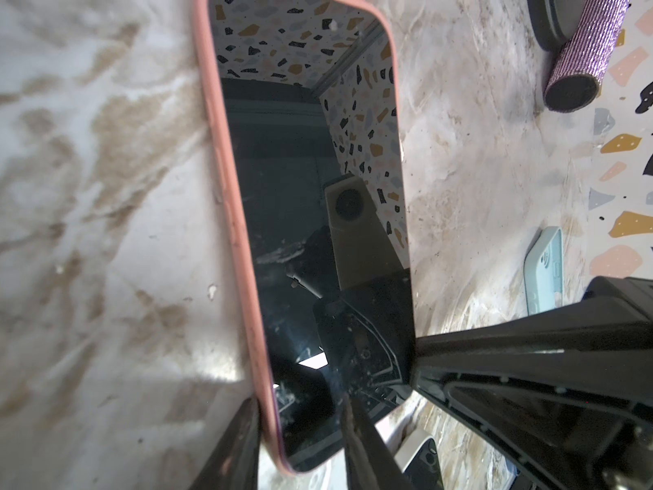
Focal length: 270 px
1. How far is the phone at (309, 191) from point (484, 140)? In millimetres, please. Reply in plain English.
Estimated: 161 millimeters.
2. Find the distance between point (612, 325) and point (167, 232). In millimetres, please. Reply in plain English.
Close to 156 millimeters.
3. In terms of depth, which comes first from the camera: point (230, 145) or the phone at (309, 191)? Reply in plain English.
It looks like point (230, 145) is nearer.
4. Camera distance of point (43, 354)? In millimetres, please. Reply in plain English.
It's 56 millimeters away.
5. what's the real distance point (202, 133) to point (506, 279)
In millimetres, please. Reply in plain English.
Close to 262 millimeters.
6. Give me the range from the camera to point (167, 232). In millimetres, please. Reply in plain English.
Its depth is about 73 millimeters.
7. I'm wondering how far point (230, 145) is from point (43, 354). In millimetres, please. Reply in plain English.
About 67 millimeters.
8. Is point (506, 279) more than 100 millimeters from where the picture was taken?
Yes
